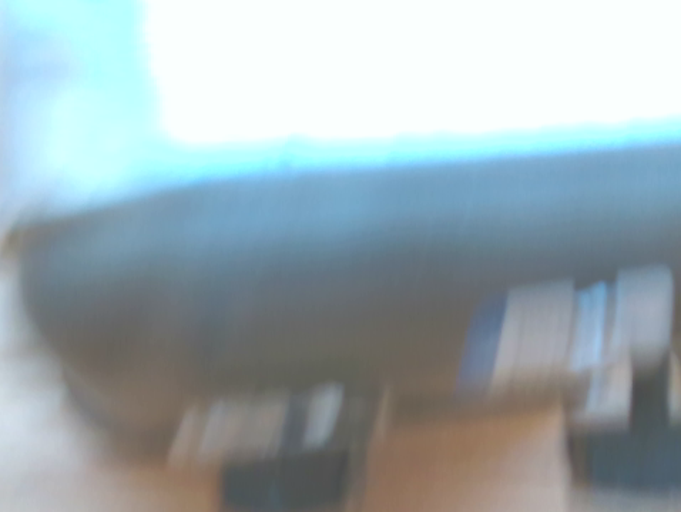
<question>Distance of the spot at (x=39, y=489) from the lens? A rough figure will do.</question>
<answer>Its depth is about 0.28 m.</answer>
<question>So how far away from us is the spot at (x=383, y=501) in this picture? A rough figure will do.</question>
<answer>Roughly 0.29 m.</answer>
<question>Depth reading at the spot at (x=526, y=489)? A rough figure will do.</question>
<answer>The spot at (x=526, y=489) sits about 0.30 m away.</answer>
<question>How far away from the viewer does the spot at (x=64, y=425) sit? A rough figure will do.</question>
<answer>It's 0.29 m away.</answer>
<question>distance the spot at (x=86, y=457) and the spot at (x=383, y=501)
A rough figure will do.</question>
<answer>Somewhere around 0.10 m.</answer>
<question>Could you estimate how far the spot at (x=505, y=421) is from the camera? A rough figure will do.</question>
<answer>That's 0.31 m.</answer>
